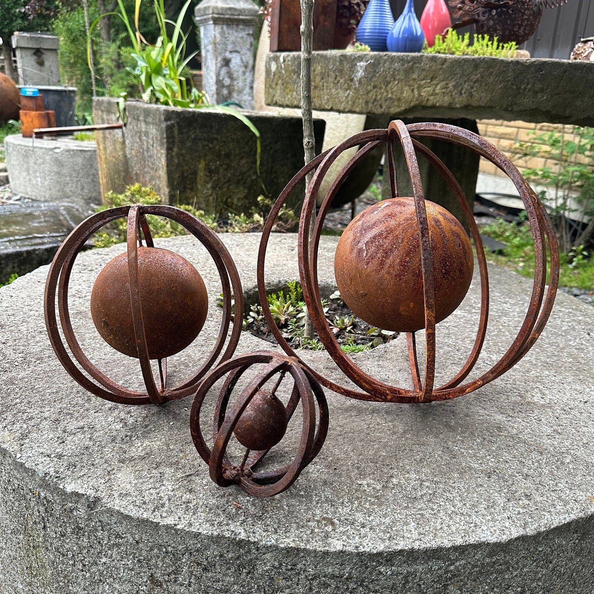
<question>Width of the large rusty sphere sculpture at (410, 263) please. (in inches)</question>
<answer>Close to 15.9 inches.</answer>
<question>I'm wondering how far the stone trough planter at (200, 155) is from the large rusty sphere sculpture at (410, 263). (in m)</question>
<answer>Just about 1.402 meters.</answer>
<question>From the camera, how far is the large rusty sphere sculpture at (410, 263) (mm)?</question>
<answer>I'd say 1162 millimeters.</answer>
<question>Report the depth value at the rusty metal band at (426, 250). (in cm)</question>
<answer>Depth: 108.5 centimeters.</answer>
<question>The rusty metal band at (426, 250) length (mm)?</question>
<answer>That's around 347 millimeters.</answer>
